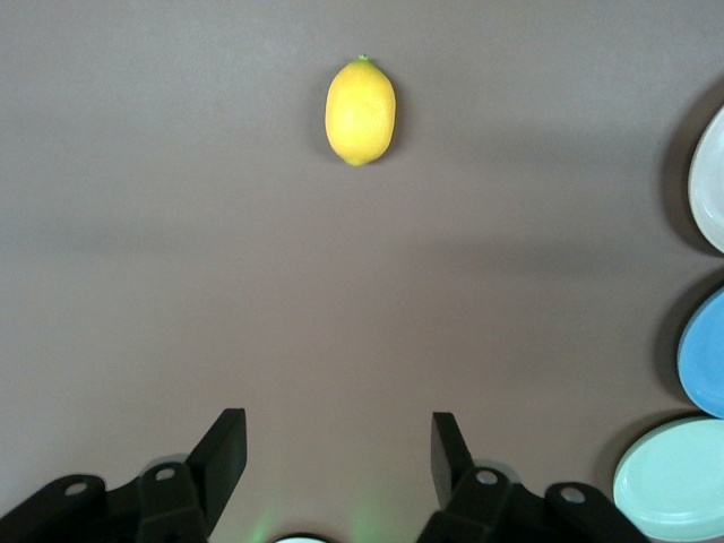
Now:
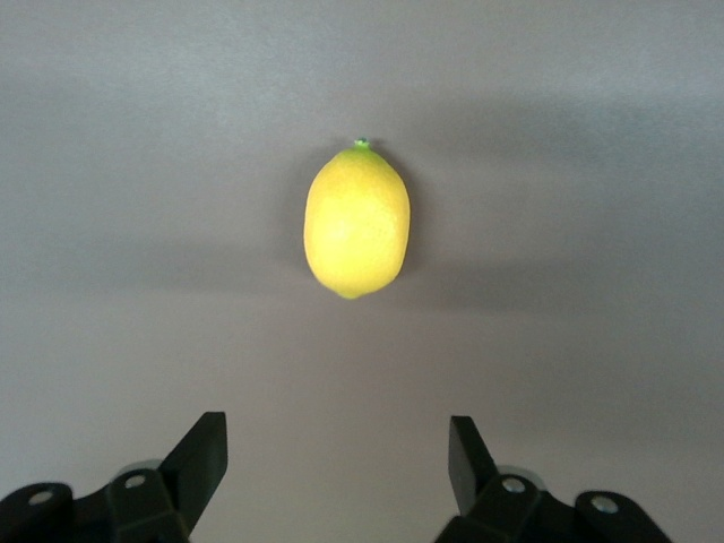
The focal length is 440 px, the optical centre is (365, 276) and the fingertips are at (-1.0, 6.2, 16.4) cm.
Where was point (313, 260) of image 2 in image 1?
[331, 133]
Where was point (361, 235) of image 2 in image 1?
[363, 112]
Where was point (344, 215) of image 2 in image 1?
[352, 98]
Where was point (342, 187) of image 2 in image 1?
[351, 81]
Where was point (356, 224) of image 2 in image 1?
[360, 104]
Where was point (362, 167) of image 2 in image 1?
[364, 69]
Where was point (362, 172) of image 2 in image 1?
[364, 72]
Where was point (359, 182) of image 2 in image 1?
[361, 78]
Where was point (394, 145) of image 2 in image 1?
[385, 61]
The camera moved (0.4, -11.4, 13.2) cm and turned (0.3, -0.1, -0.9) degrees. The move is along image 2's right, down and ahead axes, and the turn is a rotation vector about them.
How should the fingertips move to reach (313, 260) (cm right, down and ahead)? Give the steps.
In image 1: (331, 133)
Lens distortion: small
Corrected for the turn = (331, 133) rotated by (-0.3, 0.1, 0.9) degrees = (334, 135)
Parallax in y = 135 - 260 = -125 px
Pixels from centre = 135 - 276 = -141 px
Depth = (focal length * move down - pixels from centre * move ahead) / parallax = (440 * (-11.4) - (-141) * 13.2) / (-125) = (-5016 - (-1861.2)) / (-125) = -3154.8 / (-125) = 25.2 cm
Right of the camera = (x - centre x) * depth / focal length = (313 - 365) * 25.2 / 440 = -3.0 cm
Down from the camera = (y - centre y) * depth / focal length = (260 - 276) * 25.2 / 440 = -0.9 cm
From the fingertips = (right, down, depth) - fingertips = (-3.0, -0.9, 25.2) - (-1.0, 6.2, 16.4) = (-2.0, -7.1, 8.8) cm
Between the fingers? no
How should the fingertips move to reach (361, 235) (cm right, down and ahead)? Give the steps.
In image 1: (363, 112)
Lens distortion: small
Corrected for the turn = (363, 112) rotated by (-0.3, 0.1, 0.9) degrees = (366, 115)
Parallax in y = 115 - 235 = -120 px
Pixels from centre = 115 - 276 = -161 px
Depth = (focal length * move down - pixels from centre * move ahead) / parallax = (440 * (-11.4) - (-161) * 13.2) / (-120) = (-5016 - (-2125.2)) / (-120) = -2890.8 / (-120) = 24.1 cm
Right of the camera = (x - centre x) * depth / focal length = (361 - 365) * 24.1 / 440 = -0.2 cm
Down from the camera = (y - centre y) * depth / focal length = (235 - 276) * 24.1 / 440 = -2.2 cm
From the fingertips = (right, down, depth) - fingertips = (-0.2, -2.2, 24.1) - (-1.0, 6.2, 16.4) = (0.8, -8.4, 7.7) cm
Between the fingers? no
